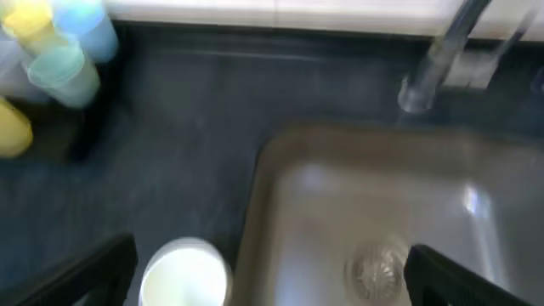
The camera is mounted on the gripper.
Find the left/right offset of the drain at [379, 268] relative to the tips of the gripper. Answer in centimeters. (Use "null" if it's out of view.)
Should be 12.8 centimeters right.

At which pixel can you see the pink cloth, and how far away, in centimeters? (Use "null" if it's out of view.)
null

